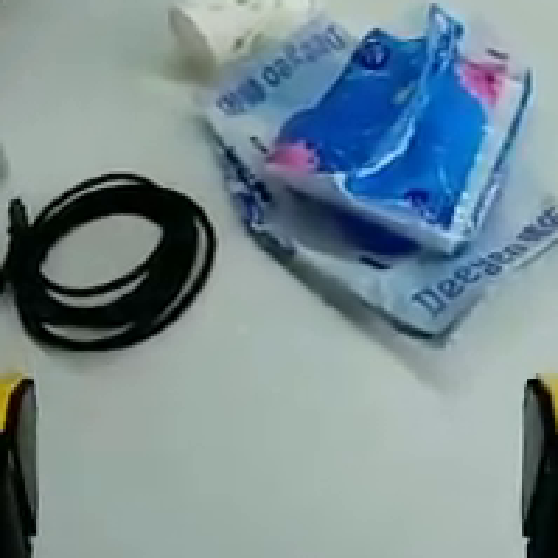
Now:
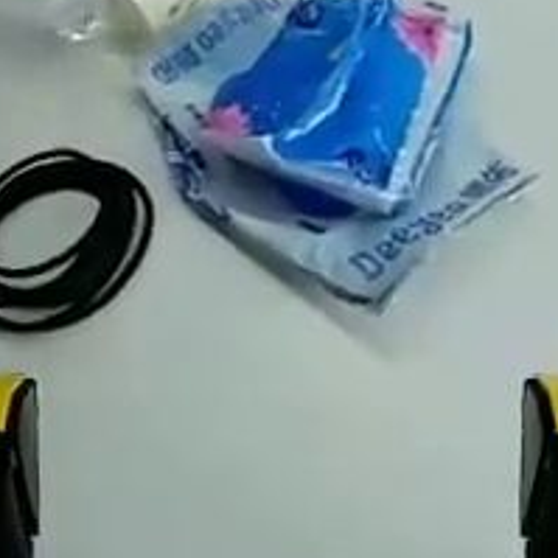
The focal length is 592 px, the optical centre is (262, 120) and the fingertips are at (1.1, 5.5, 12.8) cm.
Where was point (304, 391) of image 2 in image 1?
[362, 418]
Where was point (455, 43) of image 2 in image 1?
[515, 91]
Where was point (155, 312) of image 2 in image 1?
[214, 337]
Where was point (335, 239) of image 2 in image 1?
[396, 276]
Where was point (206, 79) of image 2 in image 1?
[271, 114]
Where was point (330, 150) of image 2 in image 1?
[396, 190]
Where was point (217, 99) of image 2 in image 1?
[282, 134]
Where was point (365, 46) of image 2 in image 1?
[432, 91]
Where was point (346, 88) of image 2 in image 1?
[413, 131]
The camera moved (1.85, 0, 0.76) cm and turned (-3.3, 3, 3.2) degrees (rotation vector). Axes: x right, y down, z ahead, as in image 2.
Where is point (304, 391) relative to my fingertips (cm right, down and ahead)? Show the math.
Match in image 1: (362, 418)
Lens distortion: too large to triangulate
Depth by eye ≈ 21.0 cm
Right of the camera ≈ 1.6 cm
Down from the camera ≈ 10.4 cm
Offset = (right, down, depth) − fingertips = (1.6, 10.4, 21.0) − (1.1, 5.5, 12.8) = (0.5, 4.9, 8.2) cm
Would closing now pinch that exact spot? no
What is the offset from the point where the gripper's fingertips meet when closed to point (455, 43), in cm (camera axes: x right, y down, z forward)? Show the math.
Match in image 1: (515, 91)
Lens distortion: too large to triangulate
Depth by eye ≈ 29.1 cm
Right of the camera ≈ 9.9 cm
Down from the camera ≈ -4.0 cm
Offset = (right, down, depth) − fingertips = (9.9, -4.0, 29.1) − (1.1, 5.5, 12.8) = (8.8, -9.5, 16.3) cm
Would closing now pinch that exact spot? no
